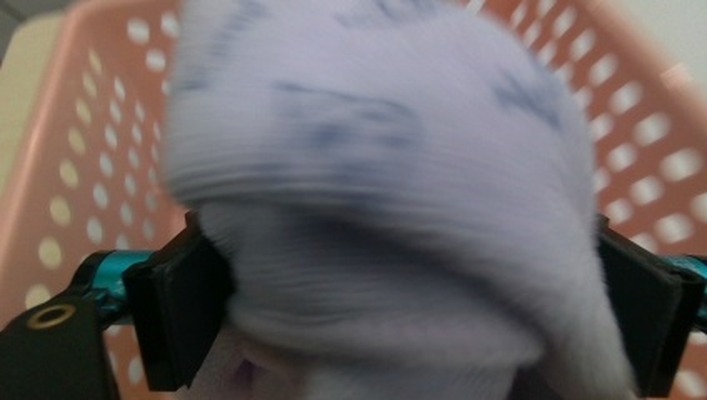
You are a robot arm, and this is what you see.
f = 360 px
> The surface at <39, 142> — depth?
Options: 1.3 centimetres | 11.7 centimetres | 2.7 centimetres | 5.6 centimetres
11.7 centimetres
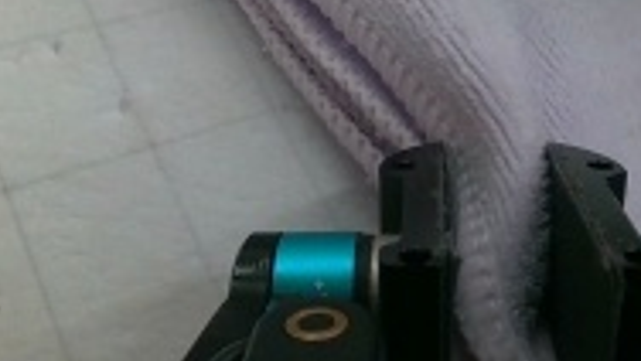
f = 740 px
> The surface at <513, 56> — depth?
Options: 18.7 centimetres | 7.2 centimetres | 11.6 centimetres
11.6 centimetres
